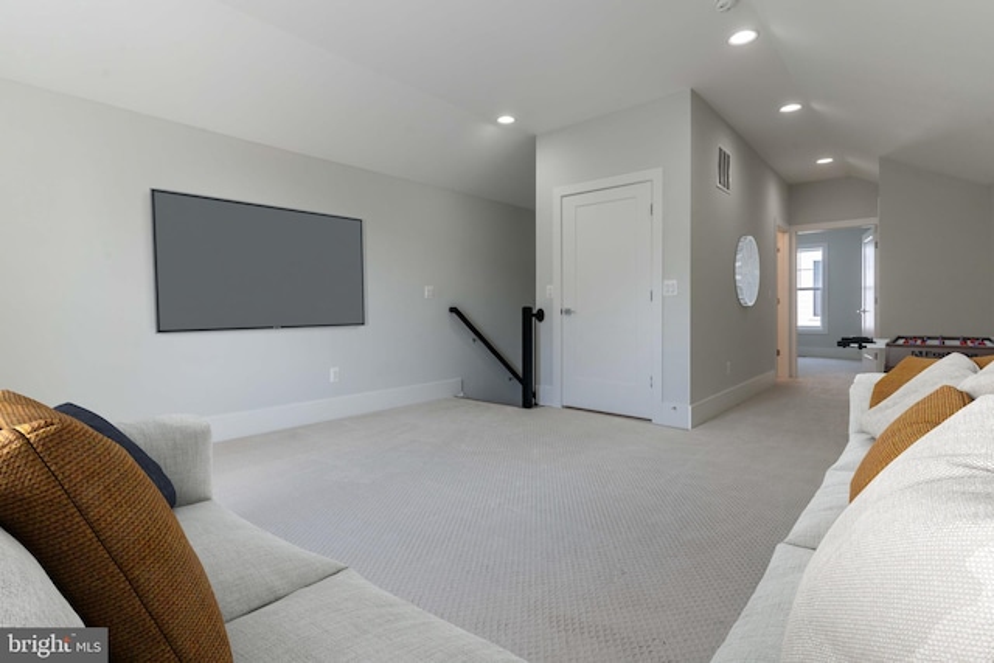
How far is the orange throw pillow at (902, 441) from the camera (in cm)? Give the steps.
Opposite edges: (848, 495), (968, 394)
True size: about 34.6 cm
Size in the image = sqrt((968 - 848)^2 + (495 - 394)^2) = 157 px
Focal length: about 510 px
Depth = focal length * true size / size in the image = 510 * 34.6 / 157 = 112.4 cm
